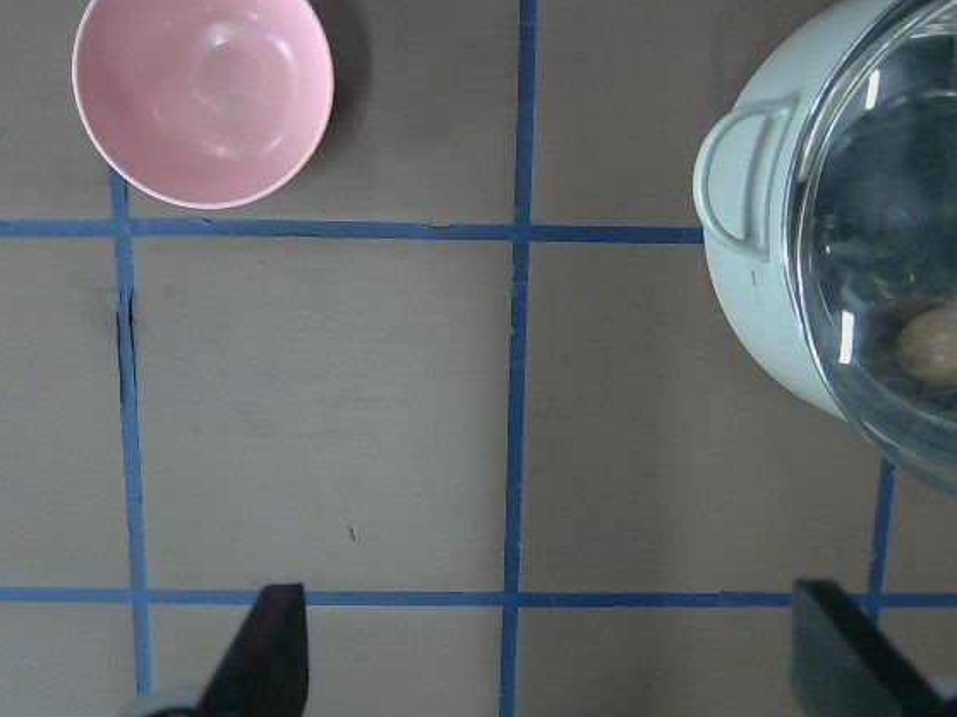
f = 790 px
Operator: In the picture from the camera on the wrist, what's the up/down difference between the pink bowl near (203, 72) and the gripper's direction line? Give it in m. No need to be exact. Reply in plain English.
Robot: Looks like 0.16m up.
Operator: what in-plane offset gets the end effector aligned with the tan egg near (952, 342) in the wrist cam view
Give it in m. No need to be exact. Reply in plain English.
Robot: 0.24m right and 0.01m up, roughly.
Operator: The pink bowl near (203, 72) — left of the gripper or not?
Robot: Yes.
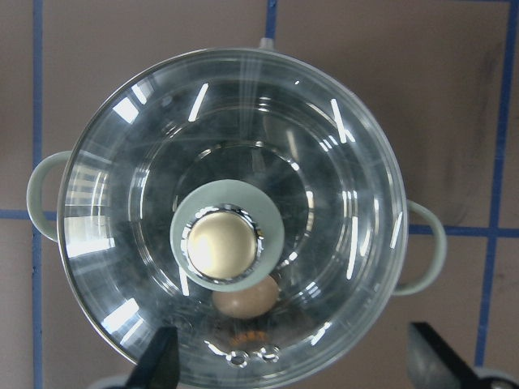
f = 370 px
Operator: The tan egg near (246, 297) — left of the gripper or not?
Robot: Yes.
